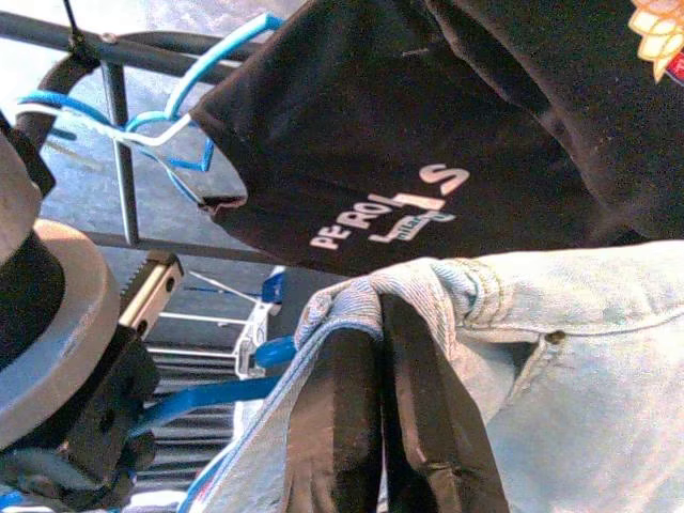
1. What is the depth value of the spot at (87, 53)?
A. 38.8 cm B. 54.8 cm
A. 38.8 cm
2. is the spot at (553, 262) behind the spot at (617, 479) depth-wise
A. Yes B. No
B. No
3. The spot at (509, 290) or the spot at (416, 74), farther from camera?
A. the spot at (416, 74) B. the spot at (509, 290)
A. the spot at (416, 74)
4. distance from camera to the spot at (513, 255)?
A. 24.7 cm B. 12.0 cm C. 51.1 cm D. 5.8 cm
B. 12.0 cm
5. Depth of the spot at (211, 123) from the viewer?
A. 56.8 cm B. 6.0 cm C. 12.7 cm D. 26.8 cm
D. 26.8 cm
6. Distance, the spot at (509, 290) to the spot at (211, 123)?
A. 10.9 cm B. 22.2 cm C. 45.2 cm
B. 22.2 cm
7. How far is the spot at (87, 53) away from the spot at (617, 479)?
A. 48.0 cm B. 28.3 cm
A. 48.0 cm
